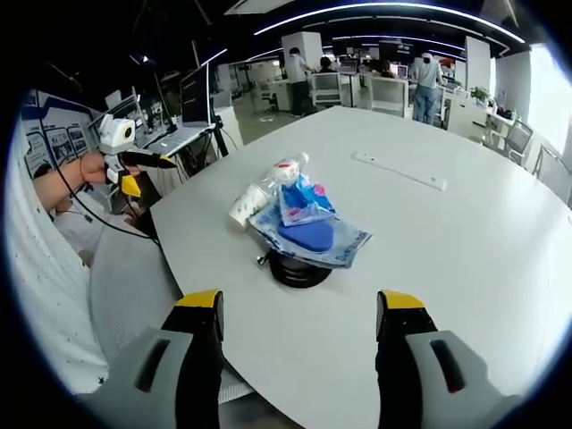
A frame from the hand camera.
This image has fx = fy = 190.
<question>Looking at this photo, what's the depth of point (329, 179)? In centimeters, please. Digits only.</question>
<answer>48</answer>
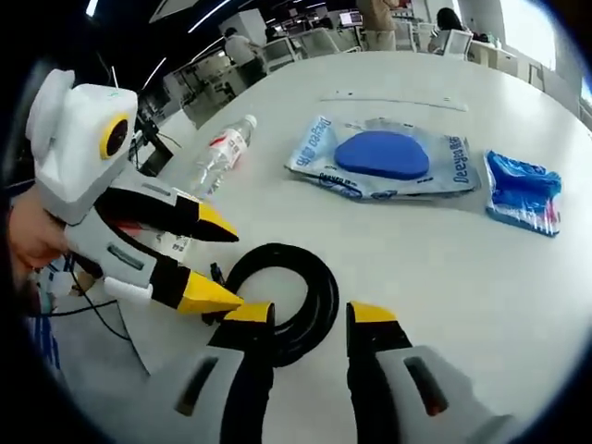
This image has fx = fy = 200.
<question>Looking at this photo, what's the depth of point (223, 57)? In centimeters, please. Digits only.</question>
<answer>297</answer>
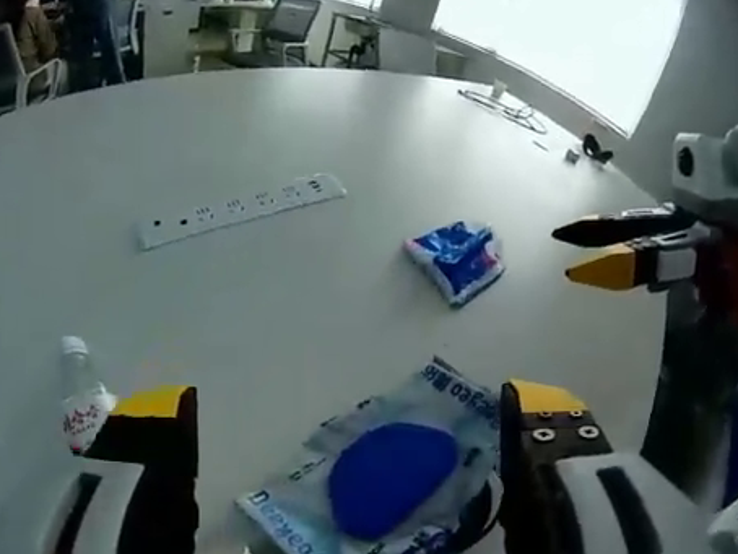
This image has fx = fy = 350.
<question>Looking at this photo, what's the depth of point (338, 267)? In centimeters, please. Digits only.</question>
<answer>38</answer>
